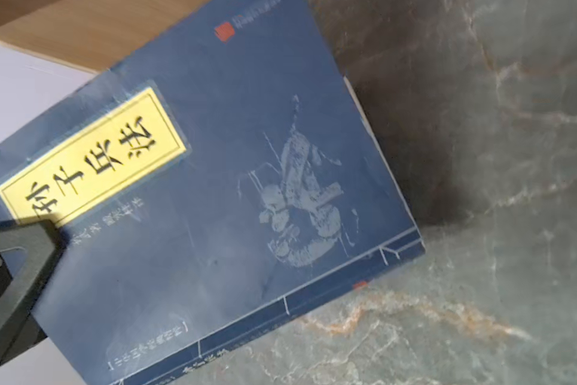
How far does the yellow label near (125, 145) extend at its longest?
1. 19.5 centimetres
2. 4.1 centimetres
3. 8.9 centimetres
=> 3.
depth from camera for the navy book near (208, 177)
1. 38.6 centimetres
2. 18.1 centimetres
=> 2.
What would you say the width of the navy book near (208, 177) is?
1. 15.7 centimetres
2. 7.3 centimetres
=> 1.
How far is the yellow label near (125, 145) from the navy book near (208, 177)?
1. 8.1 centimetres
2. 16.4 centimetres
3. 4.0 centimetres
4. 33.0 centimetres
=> 3.
